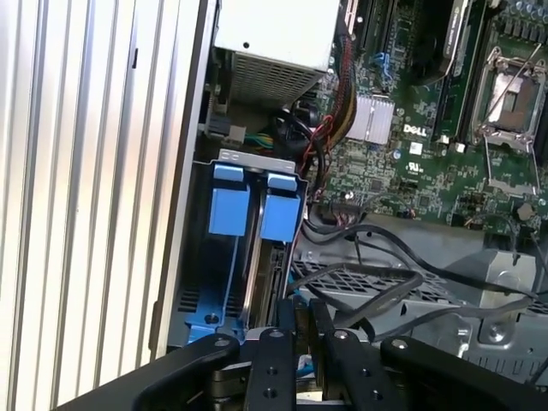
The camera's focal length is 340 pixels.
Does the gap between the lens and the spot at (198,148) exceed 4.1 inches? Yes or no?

Yes

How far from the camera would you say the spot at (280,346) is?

3.8 inches

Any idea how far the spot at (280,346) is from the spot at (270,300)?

4.6 inches

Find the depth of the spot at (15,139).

12.2 inches

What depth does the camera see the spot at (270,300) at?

8.4 inches

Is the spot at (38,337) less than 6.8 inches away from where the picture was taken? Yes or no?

No

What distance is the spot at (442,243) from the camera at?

15.1 inches

